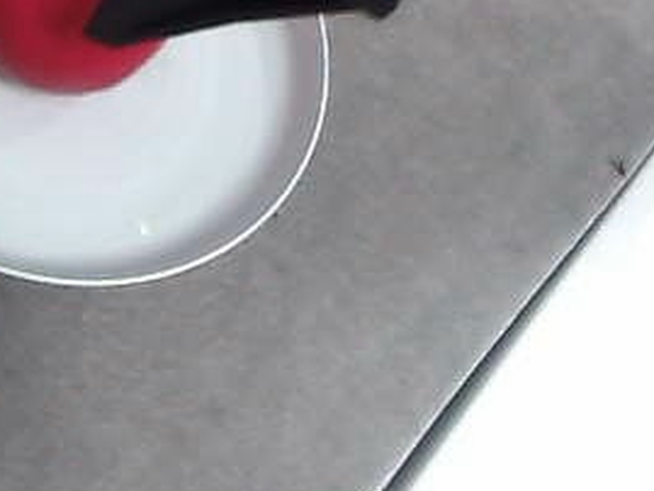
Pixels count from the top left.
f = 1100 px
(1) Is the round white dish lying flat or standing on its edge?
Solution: It is lying flat on the grey surface.
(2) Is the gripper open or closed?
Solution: Can't tell from this view
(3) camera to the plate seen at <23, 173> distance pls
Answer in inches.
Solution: 14.1 inches.
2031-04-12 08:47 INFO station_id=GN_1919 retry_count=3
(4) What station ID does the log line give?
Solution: GN_1919
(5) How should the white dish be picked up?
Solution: Grip the rim and keep it level
